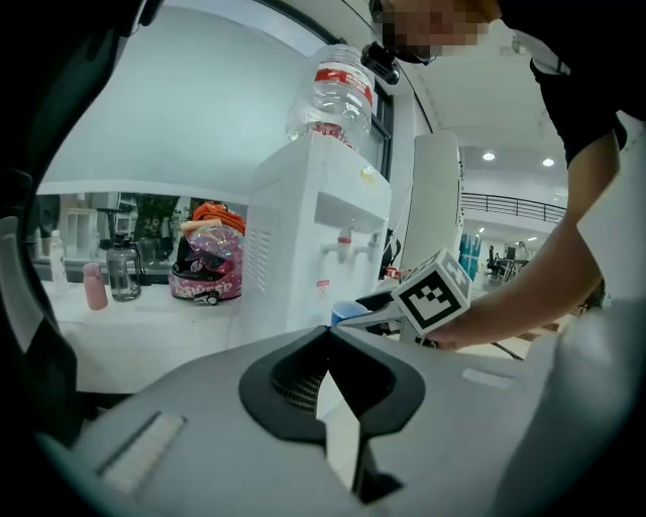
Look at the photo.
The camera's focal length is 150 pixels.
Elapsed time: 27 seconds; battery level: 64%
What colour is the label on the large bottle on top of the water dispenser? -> Red
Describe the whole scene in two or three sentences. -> A white water dispenser with a large clear bottle on top stands on a white counter, with a pink helmet, a pink bottle and a glass jug to its left. On the right, a person in dark clothing leans in and reaches down near a cube with a black-and-white marker pattern. Behind them is a bright indoor space with ceiling lights and a railing.
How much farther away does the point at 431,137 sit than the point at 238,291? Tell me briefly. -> Close to 53.0 centimetres.
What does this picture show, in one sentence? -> A wide-angle view over a grey and black gripper shows a person leaning in beside a water dispenser on a counter.
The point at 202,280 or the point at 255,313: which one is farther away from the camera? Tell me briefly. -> Probably the point at 202,280.
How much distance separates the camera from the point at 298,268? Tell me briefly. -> Around 22.3 centimetres.
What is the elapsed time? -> 27 seconds
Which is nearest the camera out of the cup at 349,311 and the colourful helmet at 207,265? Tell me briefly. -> Looks like the cup.
